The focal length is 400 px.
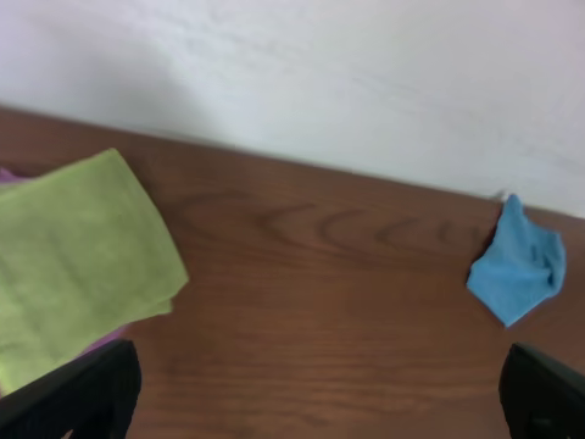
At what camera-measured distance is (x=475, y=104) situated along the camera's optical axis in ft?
1.865

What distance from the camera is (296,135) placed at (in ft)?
1.939

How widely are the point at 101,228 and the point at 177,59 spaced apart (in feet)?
0.745

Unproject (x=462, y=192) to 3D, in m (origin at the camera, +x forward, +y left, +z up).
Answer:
(0.784, -0.346, 0.056)

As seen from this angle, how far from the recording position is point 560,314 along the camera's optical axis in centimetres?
72.7

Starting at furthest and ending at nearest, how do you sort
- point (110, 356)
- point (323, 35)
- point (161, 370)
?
1. point (323, 35)
2. point (161, 370)
3. point (110, 356)

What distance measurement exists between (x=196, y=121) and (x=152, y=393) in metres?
0.336

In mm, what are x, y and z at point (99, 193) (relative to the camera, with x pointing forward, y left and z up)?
(339, 161, 22)

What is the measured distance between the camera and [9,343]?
29.8 cm

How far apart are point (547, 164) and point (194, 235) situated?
668mm

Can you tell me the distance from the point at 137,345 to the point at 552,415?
0.401 metres

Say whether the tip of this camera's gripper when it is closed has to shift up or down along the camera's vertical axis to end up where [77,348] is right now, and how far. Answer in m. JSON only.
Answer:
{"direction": "down", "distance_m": 0.068}

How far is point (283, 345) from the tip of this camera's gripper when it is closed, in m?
0.393

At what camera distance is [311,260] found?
0.537 m

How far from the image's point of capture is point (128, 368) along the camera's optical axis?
3.70 inches

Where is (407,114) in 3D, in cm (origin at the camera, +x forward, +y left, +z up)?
(57.3, -17.0, 15.5)

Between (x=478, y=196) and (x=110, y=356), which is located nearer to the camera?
(x=110, y=356)

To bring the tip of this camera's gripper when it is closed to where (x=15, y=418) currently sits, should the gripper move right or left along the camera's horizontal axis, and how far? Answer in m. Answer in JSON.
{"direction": "left", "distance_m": 0.046}

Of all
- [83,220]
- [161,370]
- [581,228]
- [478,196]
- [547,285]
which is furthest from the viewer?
[581,228]

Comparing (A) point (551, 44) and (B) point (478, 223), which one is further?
(B) point (478, 223)

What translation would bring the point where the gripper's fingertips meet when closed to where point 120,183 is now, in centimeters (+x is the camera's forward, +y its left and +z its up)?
(25.2, 15.2, 6.5)

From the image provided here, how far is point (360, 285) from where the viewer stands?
554 mm

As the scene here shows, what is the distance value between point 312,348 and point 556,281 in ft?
1.673

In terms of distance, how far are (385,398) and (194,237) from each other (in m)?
0.315

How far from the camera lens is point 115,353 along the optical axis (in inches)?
3.47

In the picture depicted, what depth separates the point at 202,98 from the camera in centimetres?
51.1

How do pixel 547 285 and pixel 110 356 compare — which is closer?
pixel 110 356
